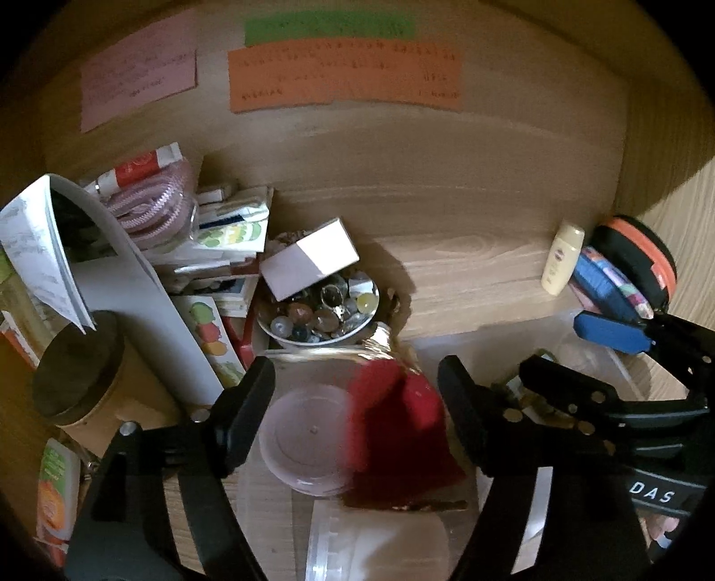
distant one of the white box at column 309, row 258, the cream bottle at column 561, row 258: The cream bottle
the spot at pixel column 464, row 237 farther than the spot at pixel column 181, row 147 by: 4.2 inches
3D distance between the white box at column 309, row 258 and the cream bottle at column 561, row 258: 12.2 inches
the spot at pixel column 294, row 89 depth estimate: 7.0 inches
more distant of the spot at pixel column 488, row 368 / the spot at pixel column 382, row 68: The spot at pixel column 488, row 368
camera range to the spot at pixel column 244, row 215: 6.9 inches
